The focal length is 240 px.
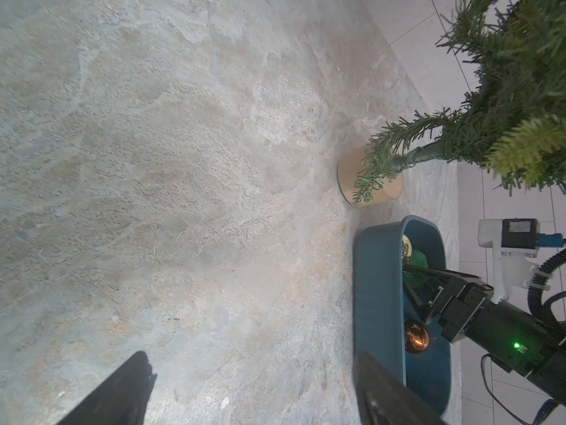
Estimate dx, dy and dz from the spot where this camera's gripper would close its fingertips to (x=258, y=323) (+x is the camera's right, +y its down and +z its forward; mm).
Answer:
(-12, 45, 128)

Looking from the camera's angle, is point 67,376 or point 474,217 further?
point 474,217

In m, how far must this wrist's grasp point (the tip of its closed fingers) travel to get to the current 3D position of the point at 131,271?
0.110

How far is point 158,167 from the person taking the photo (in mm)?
170

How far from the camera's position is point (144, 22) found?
17.5cm

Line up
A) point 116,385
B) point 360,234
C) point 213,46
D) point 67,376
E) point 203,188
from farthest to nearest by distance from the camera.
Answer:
1. point 360,234
2. point 213,46
3. point 203,188
4. point 67,376
5. point 116,385

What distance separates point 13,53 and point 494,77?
1.062 feet

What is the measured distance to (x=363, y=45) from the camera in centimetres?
43.2

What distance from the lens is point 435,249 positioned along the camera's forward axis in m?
0.407

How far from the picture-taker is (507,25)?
19.5 centimetres

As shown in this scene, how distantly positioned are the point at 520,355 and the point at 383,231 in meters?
0.182

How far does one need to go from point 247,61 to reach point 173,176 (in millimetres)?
144

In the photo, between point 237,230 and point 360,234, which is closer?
point 237,230

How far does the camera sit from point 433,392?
35.9 cm

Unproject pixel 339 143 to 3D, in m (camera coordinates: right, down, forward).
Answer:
(0.076, -0.089, 0.349)

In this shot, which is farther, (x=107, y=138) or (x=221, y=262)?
(x=221, y=262)

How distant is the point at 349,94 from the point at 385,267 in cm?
24.4

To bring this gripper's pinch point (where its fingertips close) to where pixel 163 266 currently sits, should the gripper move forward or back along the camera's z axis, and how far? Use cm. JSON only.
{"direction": "forward", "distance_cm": 7.3}

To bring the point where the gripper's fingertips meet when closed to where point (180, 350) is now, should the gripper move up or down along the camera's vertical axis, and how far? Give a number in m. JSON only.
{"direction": "down", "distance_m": 0.043}

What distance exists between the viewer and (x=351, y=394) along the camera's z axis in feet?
1.017

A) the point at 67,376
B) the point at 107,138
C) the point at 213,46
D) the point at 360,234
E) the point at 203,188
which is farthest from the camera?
the point at 360,234

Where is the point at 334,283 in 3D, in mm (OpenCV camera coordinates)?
(63, 86, 309)

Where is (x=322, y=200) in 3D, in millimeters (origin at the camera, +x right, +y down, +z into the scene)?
(47, -13, 308)

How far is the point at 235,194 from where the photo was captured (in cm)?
21.7

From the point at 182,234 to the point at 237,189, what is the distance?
0.215ft

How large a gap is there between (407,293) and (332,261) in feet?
0.446

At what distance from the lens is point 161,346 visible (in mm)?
157
